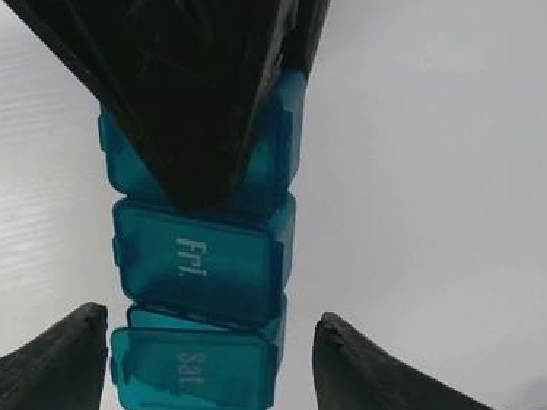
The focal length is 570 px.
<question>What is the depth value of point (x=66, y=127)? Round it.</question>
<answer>0.34 metres</answer>
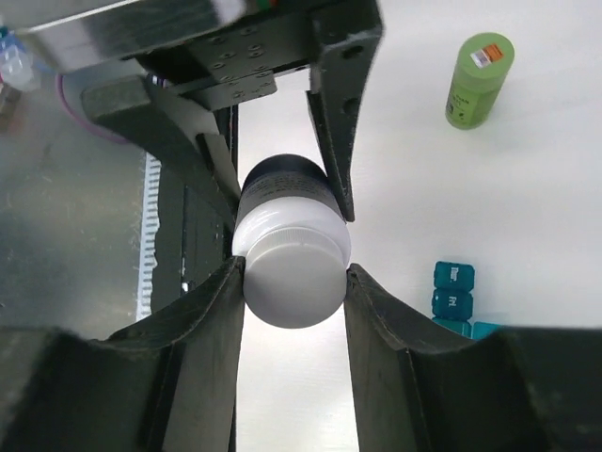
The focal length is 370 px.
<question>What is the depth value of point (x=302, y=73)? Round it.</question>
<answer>0.51 metres</answer>
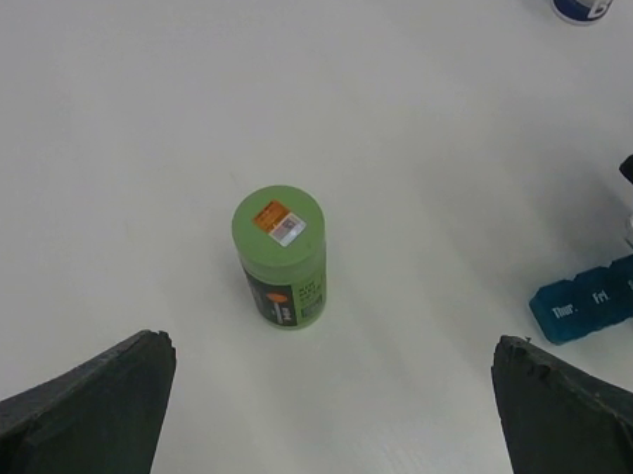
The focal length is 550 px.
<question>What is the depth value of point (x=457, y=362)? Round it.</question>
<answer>0.36 metres</answer>
